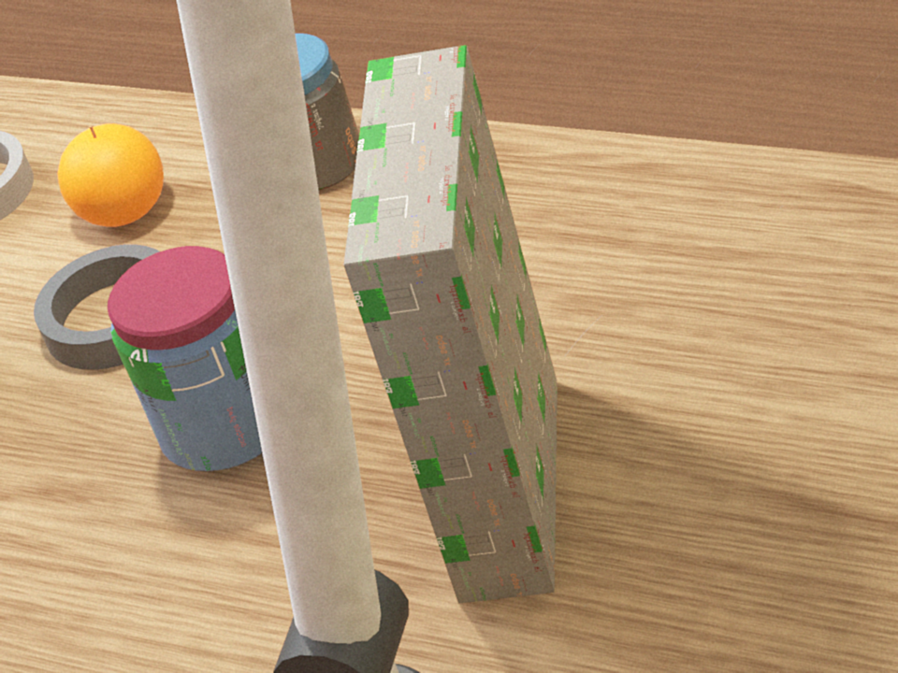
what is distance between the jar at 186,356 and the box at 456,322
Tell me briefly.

I'd say 26.0 cm.

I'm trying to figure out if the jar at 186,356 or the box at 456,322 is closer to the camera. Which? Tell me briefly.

Going with the box.

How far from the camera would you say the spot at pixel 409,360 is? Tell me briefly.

About 115.9 cm.

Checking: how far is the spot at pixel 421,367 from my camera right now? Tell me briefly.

It's roughly 116.2 cm from the lens.

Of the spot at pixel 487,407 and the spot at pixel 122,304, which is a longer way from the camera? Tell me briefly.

The spot at pixel 122,304 is further away.

